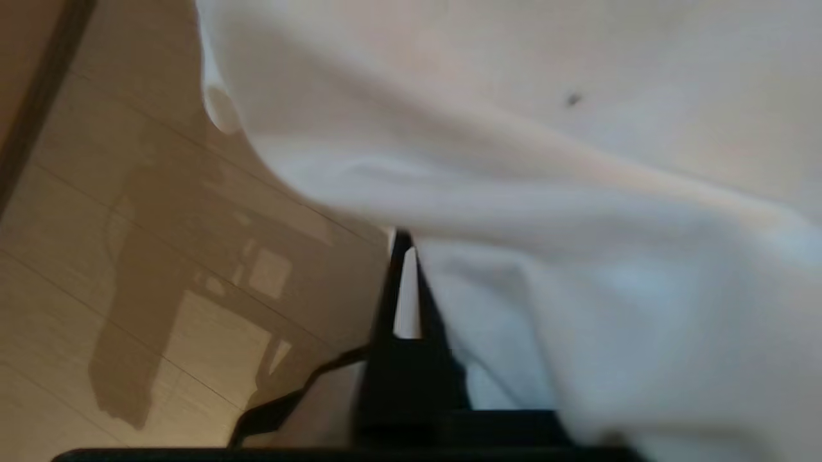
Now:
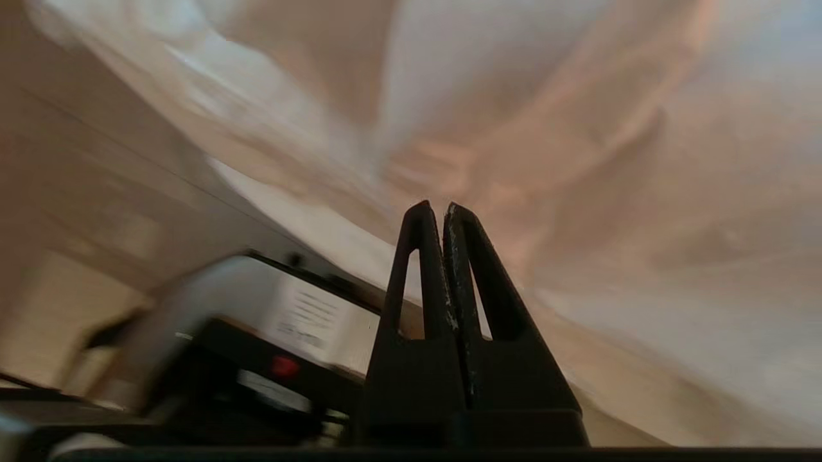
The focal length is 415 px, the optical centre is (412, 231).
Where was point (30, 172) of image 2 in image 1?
[163, 208]
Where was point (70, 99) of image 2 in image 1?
[194, 128]
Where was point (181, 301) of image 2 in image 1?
[341, 391]
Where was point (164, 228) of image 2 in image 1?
[295, 264]
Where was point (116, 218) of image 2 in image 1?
[246, 254]
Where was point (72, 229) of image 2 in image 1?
[205, 266]
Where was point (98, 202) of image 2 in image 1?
[228, 237]
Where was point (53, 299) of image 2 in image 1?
[194, 338]
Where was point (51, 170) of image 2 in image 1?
[181, 204]
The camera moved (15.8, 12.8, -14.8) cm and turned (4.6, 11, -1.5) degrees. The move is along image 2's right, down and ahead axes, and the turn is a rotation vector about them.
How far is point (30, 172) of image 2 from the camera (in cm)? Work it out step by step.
Same point in image 1: (163, 208)
Lens distortion: small
Corrected for the turn = (163, 208) rotated by (-4.6, -11, 1.5) degrees = (40, 232)
Shift in y = 232 - 172 = 60 px
Pixels from centre = 232 - 231 = 1 px
Depth = (focal length · move down - pixels from centre · move ahead) / shift = (415 · 12.8 - 1 · (-14.8)) / 60 = (5312 - (-14.8)) / 60 = 5326.8 / 60 = 88.8 cm
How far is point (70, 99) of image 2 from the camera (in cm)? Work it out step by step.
Same point in image 1: (194, 128)
Lens distortion: small
Corrected for the turn = (194, 128) rotated by (-4.6, -11, 1.5) degrees = (88, 144)
Shift in y = 144 - 99 = 45 px
Pixels from centre = 144 - 231 = -87 px
Depth = (focal length · move down - pixels from centre · move ahead) / shift = (415 · 12.8 - (-87) · (-14.8)) / 45 = (5312 - 1287.6) / 45 = 4024.4 / 45 = 89.4 cm
